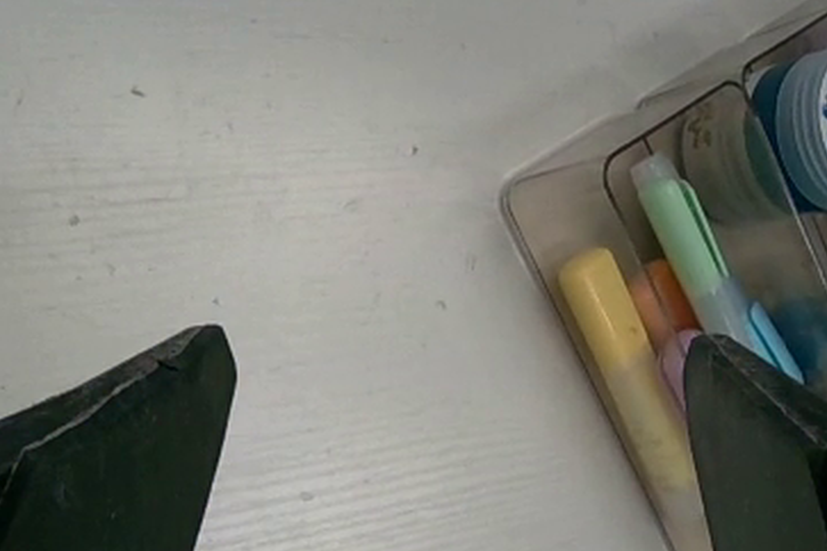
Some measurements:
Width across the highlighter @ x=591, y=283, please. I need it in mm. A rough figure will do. 21 millimetres.
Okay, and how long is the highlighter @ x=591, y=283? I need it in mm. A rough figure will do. 100 millimetres.
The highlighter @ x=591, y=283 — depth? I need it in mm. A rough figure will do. 328 millimetres.
